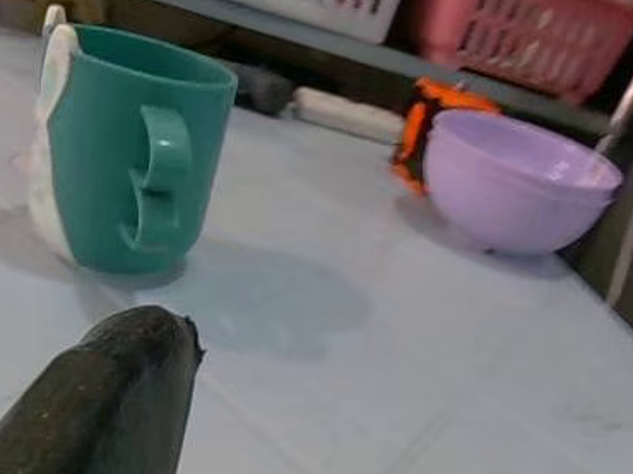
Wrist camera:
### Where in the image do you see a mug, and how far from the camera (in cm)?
(129, 151), 27.7 centimetres

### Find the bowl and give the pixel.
(519, 182)

